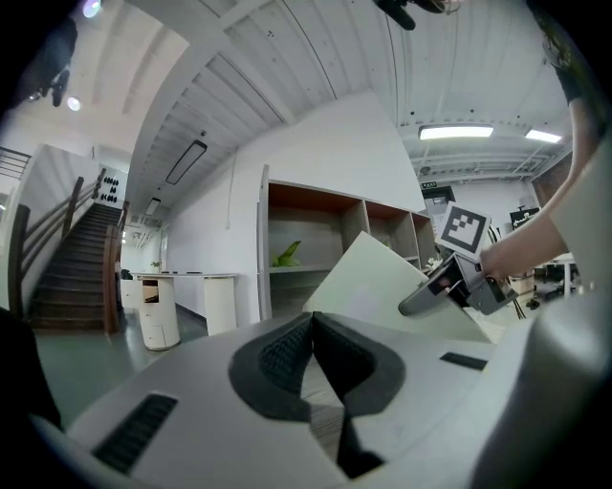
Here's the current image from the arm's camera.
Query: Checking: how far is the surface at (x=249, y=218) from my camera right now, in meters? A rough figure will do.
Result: 1.48 meters.
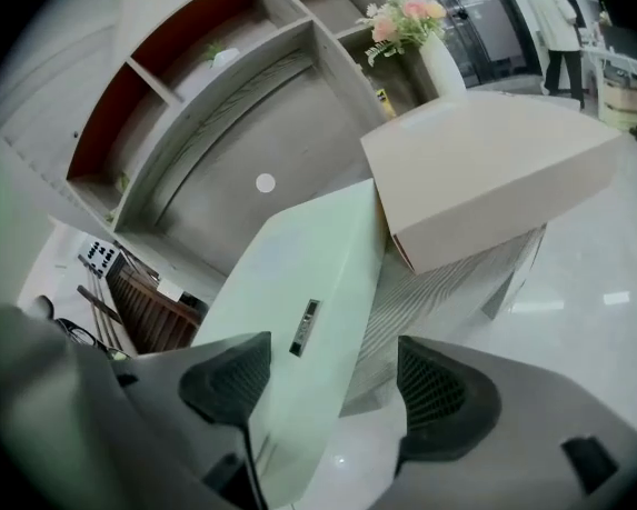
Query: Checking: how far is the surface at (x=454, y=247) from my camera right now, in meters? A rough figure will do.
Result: 0.10 meters.
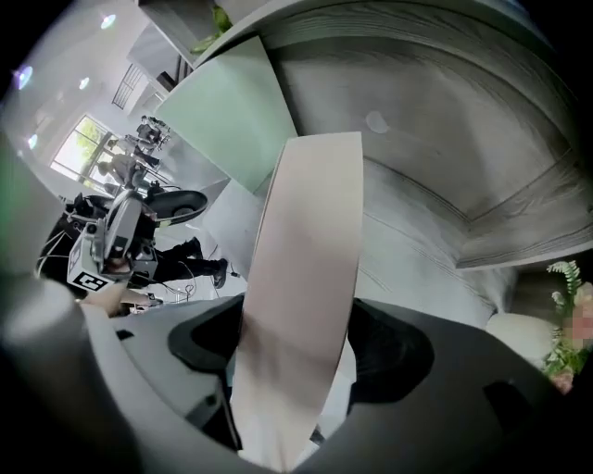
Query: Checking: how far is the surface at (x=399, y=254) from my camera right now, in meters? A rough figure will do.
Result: 0.25 meters.
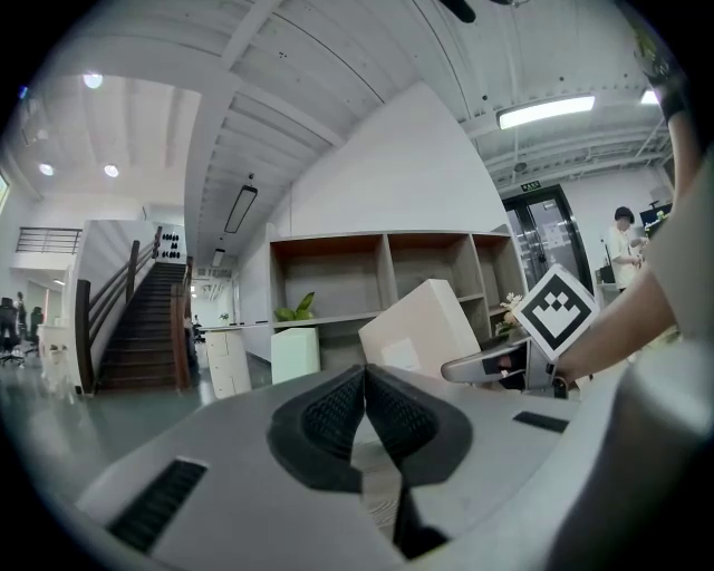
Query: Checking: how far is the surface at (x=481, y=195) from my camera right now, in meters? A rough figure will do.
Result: 0.71 meters.
